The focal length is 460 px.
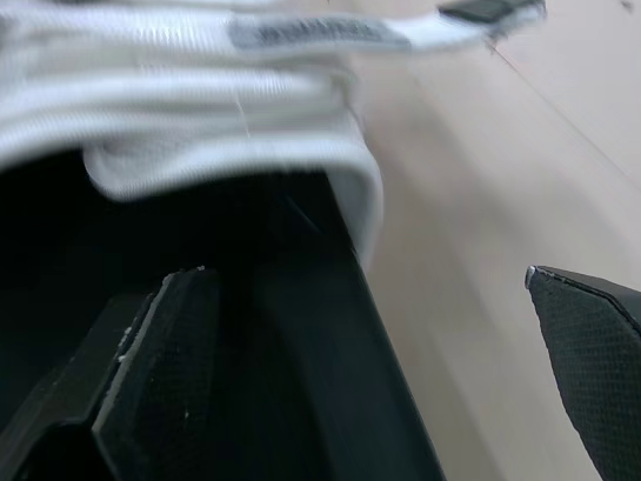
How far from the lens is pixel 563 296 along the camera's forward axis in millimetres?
86

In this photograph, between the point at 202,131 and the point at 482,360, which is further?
the point at 482,360

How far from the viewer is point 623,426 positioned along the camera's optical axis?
68 millimetres

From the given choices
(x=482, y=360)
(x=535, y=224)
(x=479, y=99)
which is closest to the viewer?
(x=482, y=360)

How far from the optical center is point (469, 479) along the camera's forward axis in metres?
0.099

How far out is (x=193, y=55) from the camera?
0.313ft

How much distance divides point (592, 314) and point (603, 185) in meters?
0.107

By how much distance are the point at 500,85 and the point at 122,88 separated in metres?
0.155

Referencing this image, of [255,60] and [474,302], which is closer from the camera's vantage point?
[255,60]

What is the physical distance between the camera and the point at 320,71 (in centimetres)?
10.3

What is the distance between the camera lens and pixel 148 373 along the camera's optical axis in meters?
0.062

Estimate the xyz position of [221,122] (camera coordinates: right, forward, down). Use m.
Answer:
(-0.020, 0.094, -0.024)

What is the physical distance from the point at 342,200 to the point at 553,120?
4.24 inches

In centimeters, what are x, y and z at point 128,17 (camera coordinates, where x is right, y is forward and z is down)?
(-4.2, 10.1, -4.9)

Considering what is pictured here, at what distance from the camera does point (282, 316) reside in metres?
0.109

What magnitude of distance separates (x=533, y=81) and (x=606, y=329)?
0.152 metres

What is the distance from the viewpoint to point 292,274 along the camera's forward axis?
4.54 inches

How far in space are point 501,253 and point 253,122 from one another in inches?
3.47

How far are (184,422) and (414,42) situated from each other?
92 millimetres

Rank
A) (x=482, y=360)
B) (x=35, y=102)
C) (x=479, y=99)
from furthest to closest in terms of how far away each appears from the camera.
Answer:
(x=479, y=99), (x=482, y=360), (x=35, y=102)

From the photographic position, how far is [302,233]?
0.401 ft

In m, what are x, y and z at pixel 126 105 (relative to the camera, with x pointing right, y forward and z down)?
(-0.037, 0.088, -0.026)

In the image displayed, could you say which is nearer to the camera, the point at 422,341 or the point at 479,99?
the point at 422,341
